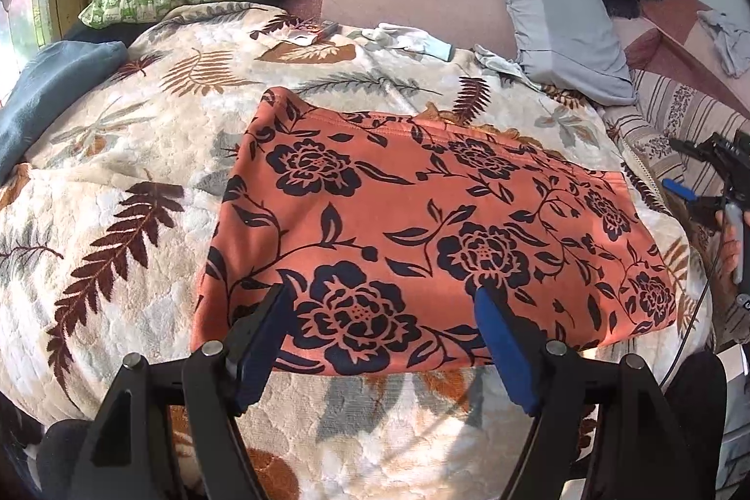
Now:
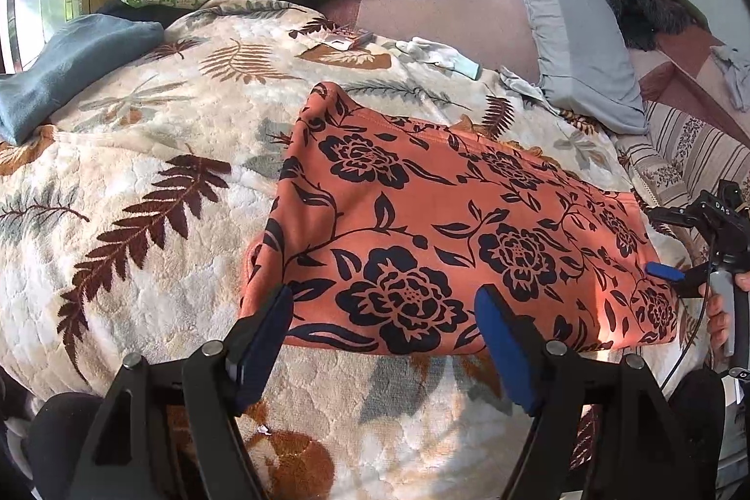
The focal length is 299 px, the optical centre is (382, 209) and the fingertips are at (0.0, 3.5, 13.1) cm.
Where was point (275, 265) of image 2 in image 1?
[218, 293]
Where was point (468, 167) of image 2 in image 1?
[431, 161]
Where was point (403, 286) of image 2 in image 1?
[351, 303]
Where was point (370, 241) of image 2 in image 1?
[315, 258]
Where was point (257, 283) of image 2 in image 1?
[202, 313]
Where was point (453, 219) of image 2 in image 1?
[409, 223]
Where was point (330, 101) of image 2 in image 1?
[279, 107]
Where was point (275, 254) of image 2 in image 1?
[217, 283]
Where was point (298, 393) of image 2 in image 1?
[255, 413]
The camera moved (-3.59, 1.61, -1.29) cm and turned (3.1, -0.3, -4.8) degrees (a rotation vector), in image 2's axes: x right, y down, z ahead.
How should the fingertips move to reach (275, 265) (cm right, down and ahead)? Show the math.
In image 1: (218, 293)
Lens distortion: too large to triangulate
Depth by eye ≈ 15.4 cm
Right of the camera ≈ -5.8 cm
Down from the camera ≈ 3.0 cm
From the fingertips = (right, down, depth) − fingertips = (-5.8, 3.0, 15.4) − (0.0, 3.5, 13.1) = (-5.8, -0.5, 2.3) cm
If I closed now, would that point be between the fingertips? no
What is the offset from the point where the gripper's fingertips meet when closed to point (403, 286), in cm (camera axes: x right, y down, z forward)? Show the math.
In image 1: (351, 303)
Lens distortion: small
With the camera's turn undone = (351, 303) rotated by (-3.1, 0.3, 4.8) degrees = (343, 318)
Shift in x = 343 − 403 = -60 px
Pixels from centre = 343 − 382 = -39 px
Depth = (focal length × move right − pixels from centre × move ahead) / shift = (299 × (-3.59) − (-39) × (-1.29)) / (-60) = (-1073.41 − 50.31) / (-60) = -1123.72 / (-60) = 18.7 cm
Right of the camera = (x − centre x) × depth / focal length = (403 − 382) × 18.7 / 299 = 1.3 cm
Down from the camera = (y − centre y) × depth / focal length = (286 − 209) × 18.7 / 299 = 4.8 cm
From the fingertips = (right, down, depth) − fingertips = (1.3, 4.8, 18.7) − (0.0, 3.5, 13.1) = (1.3, 1.3, 5.6) cm
If I closed now, would that point be between the fingertips? no
